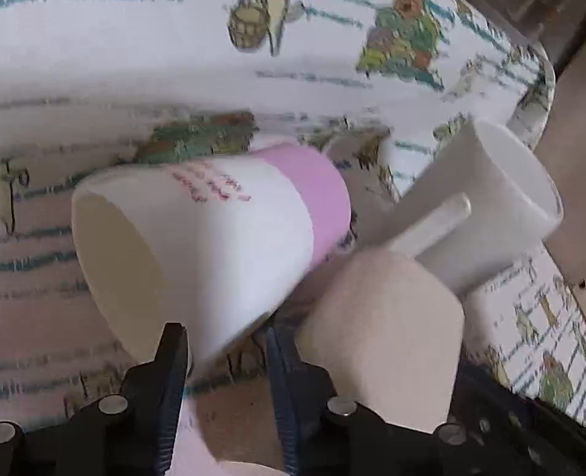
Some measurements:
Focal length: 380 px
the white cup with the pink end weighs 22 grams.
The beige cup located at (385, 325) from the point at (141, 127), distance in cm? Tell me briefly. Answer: About 13.5 centimeters, straight-line.
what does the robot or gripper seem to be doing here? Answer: handling or picking up cups
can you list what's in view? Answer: there are a few pale cups, one with a pink base, on a patterned cloth, with dark gripper fingers at the bottom.
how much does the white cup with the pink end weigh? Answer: 22 grams
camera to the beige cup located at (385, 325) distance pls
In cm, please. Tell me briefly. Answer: Looks like 13.1 centimeters.
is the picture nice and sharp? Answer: no, it's a bit blurry
